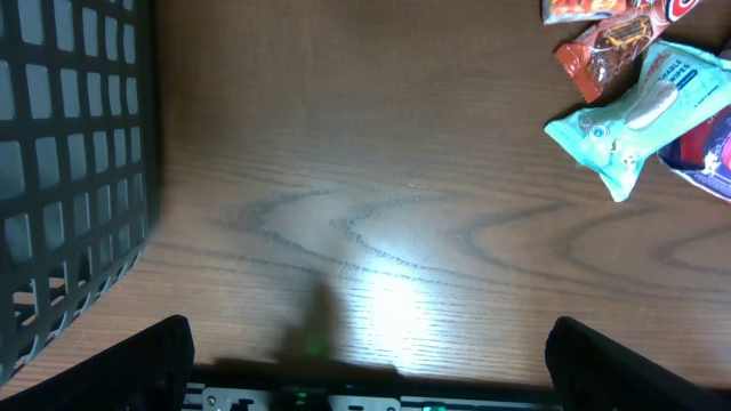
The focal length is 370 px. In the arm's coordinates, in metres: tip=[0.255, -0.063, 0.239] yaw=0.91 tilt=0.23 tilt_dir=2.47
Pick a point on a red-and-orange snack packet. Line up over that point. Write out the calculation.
Red-and-orange snack packet: pixel (595, 57)
Where the gripper would land: (366, 180)
Offset right in the image ≈ 0.182 m
Offset up in the image ≈ 0.108 m
Image right, in the arm's axes = (cos(yaw), sin(yaw)) = (cos(0.91), sin(0.91)) = (0.614, 0.790)
Image up, in the arm's axes = (-sin(yaw), cos(yaw)) = (-0.790, 0.614)
Move = offset right * image right + offset up * image up = 0.182 * (0.614, 0.790) + 0.108 * (-0.790, 0.614) = (0.026, 0.210) m
Target = tip + move = (0.255, -0.063) + (0.026, 0.210) = (0.281, 0.147) m
Distance to move = sqrt(0.026^2 + 0.210^2) = 0.212 m
Lined up before the move (within 0.02 m)? 0.212 >= 0.02, so no
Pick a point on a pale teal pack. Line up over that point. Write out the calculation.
Pale teal pack: pixel (615, 135)
Where the gripper would land: (366, 180)
Offset right in the image ≈ 0.194 m
Offset up in the image ≈ 0.047 m
Image right, in the arm's axes = (cos(yaw), sin(yaw)) = (cos(0.91), sin(0.91)) = (0.614, 0.790)
Image up, in the arm's axes = (-sin(yaw), cos(yaw)) = (-0.790, 0.614)
Move = offset right * image right + offset up * image up = 0.194 * (0.614, 0.790) + 0.047 * (-0.790, 0.614) = (0.082, 0.182) m
Target = tip + move = (0.255, -0.063) + (0.082, 0.182) = (0.337, 0.119) m
Distance to move = sqrt(0.082^2 + 0.182^2) = 0.200 m
Lined up before the move (within 0.02 m)? 0.200 >= 0.02, so no
